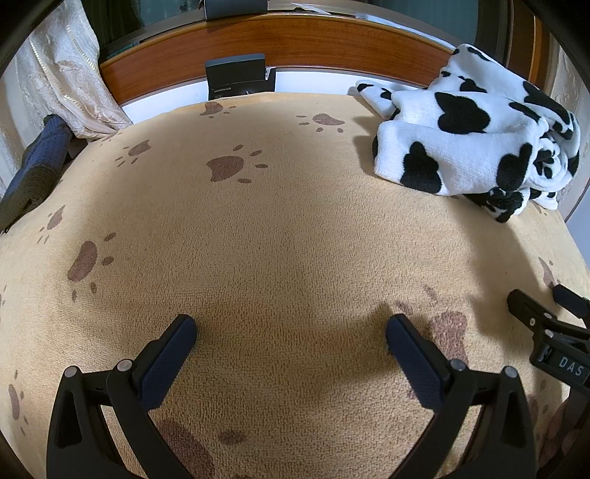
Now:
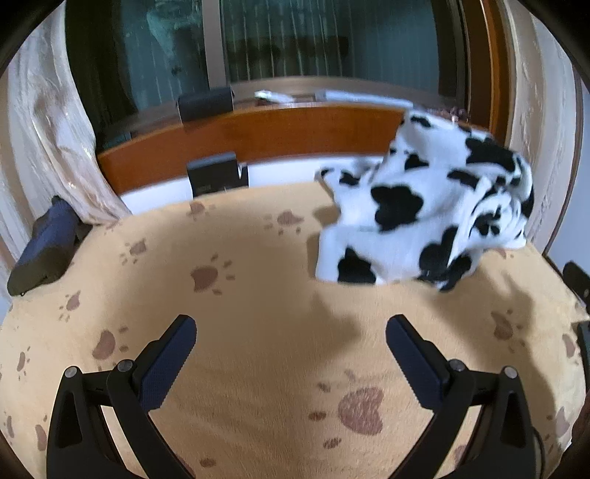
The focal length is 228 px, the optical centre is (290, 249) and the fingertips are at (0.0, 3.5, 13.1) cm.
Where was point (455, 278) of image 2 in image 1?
[511, 211]
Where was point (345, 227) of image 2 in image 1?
[409, 123]
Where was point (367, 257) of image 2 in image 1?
[439, 155]
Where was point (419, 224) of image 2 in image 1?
[493, 135]
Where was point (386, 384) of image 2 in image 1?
[466, 309]
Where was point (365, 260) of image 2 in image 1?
[435, 159]
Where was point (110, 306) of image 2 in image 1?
[97, 214]
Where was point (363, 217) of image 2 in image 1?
[426, 119]
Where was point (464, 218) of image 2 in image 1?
[534, 142]
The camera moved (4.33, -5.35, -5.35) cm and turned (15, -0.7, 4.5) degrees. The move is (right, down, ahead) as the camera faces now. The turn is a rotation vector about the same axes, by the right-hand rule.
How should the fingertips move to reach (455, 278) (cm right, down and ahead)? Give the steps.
In image 1: (511, 211)
Lens distortion: too large to triangulate
Depth ≈ 21.0 cm
Right of the camera ≈ 19.0 cm
Down from the camera ≈ 3.3 cm
Offset = (right, down, depth) − fingertips = (19.0, 3.3, 21.0) − (0.0, 3.5, 13.1) = (19.0, -0.2, 7.9) cm
Would closing now pinch that exact spot? no
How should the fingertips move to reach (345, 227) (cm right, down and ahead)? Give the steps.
In image 1: (409, 123)
Lens distortion: too large to triangulate
Depth ≈ 24.1 cm
Right of the camera ≈ 6.0 cm
Down from the camera ≈ -2.4 cm
Offset = (right, down, depth) − fingertips = (6.0, -2.4, 24.1) − (0.0, 3.5, 13.1) = (6.0, -5.9, 11.0) cm
Would closing now pinch that exact spot? no
